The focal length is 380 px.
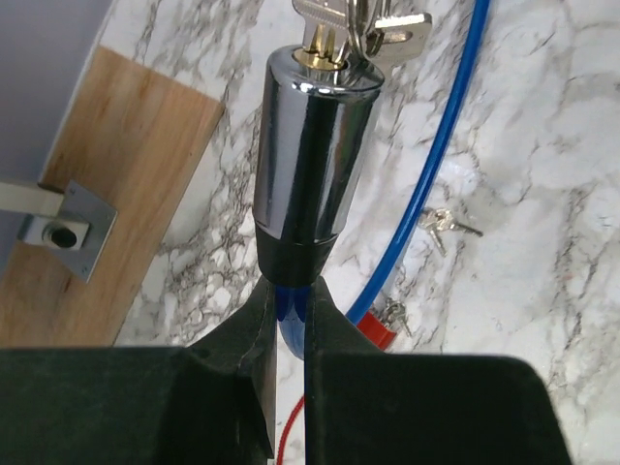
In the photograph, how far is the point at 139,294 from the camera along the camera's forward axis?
45.3 cm

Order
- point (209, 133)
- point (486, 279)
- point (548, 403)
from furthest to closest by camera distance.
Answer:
point (209, 133) → point (486, 279) → point (548, 403)

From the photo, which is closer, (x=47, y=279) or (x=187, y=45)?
(x=187, y=45)

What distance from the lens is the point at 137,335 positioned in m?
0.45

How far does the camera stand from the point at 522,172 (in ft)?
1.02

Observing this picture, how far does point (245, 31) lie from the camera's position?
0.42 metres

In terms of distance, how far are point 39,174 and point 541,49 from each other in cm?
61.9

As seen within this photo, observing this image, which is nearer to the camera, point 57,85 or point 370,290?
point 370,290

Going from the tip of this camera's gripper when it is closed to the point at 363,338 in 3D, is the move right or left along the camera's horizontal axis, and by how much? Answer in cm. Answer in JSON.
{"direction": "right", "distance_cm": 1.8}

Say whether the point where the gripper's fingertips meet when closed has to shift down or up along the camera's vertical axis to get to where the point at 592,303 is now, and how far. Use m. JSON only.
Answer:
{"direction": "down", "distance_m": 0.032}

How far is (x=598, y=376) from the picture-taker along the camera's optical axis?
0.28 m

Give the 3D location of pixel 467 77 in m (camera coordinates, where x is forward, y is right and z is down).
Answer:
(0.332, 0.137, -0.141)

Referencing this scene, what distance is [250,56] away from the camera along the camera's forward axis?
419 mm

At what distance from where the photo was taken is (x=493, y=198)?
0.32 m

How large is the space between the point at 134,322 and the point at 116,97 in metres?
0.28

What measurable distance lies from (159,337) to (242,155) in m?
0.23

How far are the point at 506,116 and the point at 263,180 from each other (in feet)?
0.97

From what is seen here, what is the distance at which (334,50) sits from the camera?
0.277 feet

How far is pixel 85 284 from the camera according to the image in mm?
470

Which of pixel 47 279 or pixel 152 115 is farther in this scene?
pixel 47 279

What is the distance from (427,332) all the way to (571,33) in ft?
0.90

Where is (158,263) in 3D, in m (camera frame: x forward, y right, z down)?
(0.446, -0.182, 0.031)

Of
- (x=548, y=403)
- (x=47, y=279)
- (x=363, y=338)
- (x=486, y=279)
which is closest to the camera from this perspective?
(x=548, y=403)

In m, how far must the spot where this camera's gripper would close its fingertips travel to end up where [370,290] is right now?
0.21

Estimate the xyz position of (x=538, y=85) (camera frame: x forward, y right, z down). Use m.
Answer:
(0.312, 0.187, -0.126)

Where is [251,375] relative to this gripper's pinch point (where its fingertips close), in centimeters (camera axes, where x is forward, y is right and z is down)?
(-8.0, -0.5, 0.7)

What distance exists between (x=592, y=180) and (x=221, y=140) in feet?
1.16
